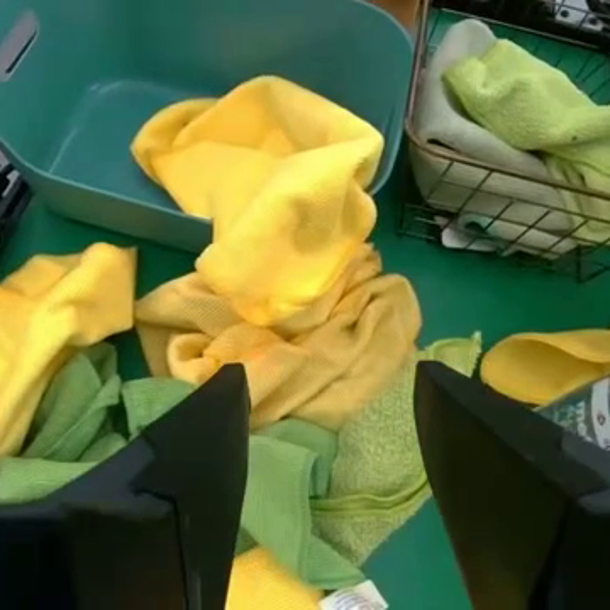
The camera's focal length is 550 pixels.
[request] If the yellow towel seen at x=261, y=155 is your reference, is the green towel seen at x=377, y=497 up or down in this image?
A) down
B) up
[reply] A)
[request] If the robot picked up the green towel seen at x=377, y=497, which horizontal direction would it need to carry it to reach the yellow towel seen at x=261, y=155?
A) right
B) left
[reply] B)
